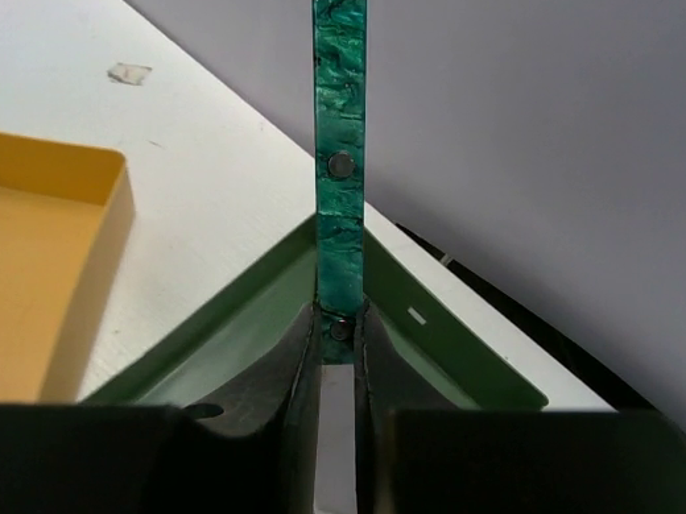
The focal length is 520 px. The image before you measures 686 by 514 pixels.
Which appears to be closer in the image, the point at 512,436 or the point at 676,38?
the point at 512,436

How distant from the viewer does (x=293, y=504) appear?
7.4 cm

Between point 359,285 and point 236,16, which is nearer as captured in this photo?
point 359,285

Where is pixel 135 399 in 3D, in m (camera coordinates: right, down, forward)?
(-0.121, 0.083, 0.303)

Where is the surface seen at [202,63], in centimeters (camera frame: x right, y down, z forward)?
(-12.0, -16.5, 44.5)

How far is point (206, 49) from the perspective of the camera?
437 mm

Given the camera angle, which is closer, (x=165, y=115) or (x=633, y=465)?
(x=633, y=465)

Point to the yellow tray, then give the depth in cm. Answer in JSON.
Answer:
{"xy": [20, 239], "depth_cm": 33.5}

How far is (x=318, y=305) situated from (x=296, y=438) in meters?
0.059

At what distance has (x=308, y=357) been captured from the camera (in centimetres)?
10.1

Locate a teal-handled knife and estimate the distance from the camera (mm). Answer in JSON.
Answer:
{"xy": [339, 133], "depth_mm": 111}

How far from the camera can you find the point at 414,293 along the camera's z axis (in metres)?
0.326

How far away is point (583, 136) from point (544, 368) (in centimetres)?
18.0

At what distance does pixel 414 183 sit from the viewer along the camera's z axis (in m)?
0.403

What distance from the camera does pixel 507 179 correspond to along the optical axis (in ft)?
1.149

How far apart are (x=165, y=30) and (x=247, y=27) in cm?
9.8

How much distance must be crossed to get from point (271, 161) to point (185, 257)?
0.105m

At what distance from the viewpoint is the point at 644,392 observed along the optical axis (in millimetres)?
409

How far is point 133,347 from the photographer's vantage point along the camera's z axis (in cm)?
32.5

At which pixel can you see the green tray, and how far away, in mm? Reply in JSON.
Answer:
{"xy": [449, 331], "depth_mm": 326}
